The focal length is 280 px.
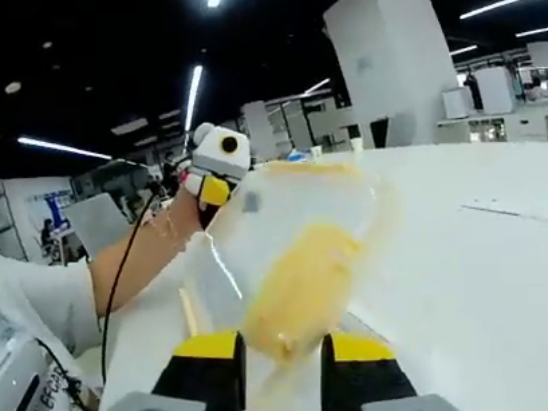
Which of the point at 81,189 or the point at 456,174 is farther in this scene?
the point at 81,189

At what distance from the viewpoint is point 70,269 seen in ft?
1.202

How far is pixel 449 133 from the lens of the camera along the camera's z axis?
253.4 centimetres

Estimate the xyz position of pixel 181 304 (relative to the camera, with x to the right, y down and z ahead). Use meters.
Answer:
(-0.137, 0.145, 0.383)

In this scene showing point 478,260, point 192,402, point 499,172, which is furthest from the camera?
point 499,172

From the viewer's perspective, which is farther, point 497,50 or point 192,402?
point 497,50

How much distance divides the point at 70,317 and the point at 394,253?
1.593 feet

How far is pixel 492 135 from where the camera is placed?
7.769 feet

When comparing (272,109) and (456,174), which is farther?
(272,109)

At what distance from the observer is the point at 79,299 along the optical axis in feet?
1.136

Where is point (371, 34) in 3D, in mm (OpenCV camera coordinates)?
(1085, -1950, 2636)

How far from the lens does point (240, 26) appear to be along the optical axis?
3198mm

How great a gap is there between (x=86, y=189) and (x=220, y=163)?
5688mm

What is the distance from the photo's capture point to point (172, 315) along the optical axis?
357 millimetres

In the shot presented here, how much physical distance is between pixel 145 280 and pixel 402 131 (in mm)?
1887

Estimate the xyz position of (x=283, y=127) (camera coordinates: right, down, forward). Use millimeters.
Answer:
(183, -1555, 5514)

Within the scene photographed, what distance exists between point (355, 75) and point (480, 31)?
3.295 meters

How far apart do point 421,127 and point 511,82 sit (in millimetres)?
1113

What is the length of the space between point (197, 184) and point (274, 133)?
5.318m

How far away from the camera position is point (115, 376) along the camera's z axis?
0.237 m

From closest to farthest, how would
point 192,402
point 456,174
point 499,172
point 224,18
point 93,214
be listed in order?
point 192,402, point 499,172, point 456,174, point 93,214, point 224,18

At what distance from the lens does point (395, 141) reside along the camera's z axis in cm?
182.6

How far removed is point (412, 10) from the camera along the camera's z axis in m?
2.460
